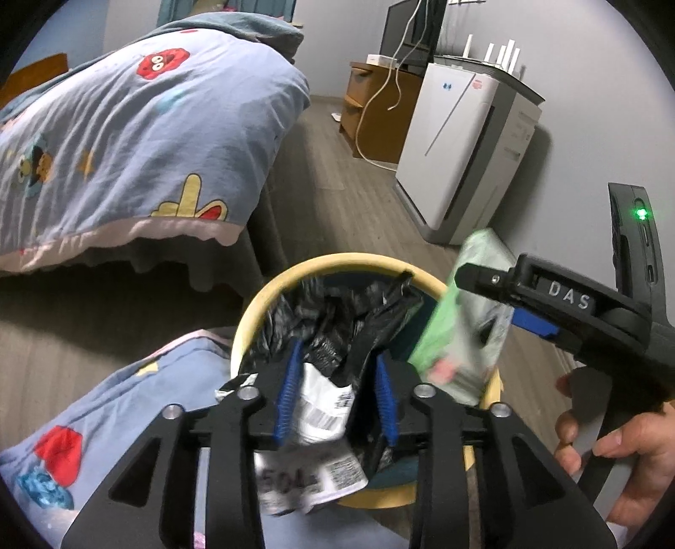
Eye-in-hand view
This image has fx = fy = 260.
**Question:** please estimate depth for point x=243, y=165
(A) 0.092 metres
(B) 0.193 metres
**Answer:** B

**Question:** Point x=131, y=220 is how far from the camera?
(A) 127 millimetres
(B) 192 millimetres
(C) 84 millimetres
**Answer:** B

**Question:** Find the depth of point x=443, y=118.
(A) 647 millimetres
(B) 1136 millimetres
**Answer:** A

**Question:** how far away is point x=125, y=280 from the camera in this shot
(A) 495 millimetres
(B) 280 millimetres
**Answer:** A

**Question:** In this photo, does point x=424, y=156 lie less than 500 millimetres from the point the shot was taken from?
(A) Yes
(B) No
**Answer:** B

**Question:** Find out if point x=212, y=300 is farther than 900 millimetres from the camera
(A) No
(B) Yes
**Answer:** A

